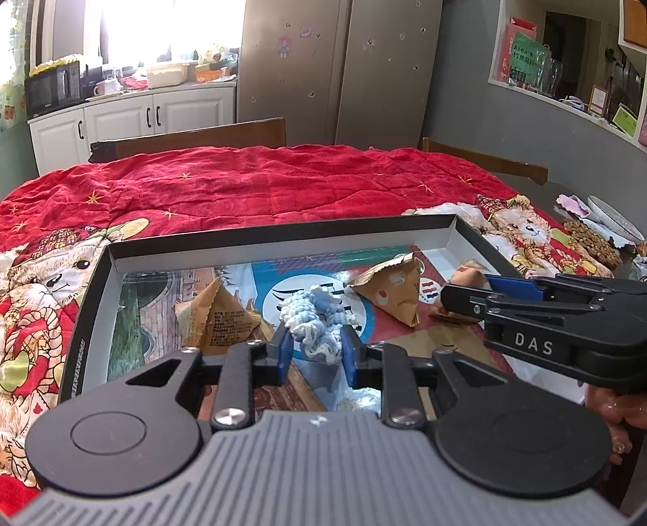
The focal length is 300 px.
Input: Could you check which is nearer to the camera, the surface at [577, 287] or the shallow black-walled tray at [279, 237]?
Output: It's the surface at [577, 287].
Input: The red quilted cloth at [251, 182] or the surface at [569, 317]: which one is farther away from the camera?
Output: Probably the red quilted cloth at [251, 182].
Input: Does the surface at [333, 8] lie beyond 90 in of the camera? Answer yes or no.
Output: No
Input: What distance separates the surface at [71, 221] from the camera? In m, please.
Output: 0.267 m.
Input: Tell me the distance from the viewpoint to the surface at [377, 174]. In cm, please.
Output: Its depth is about 45.0 cm.
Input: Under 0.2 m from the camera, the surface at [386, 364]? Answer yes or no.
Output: Yes
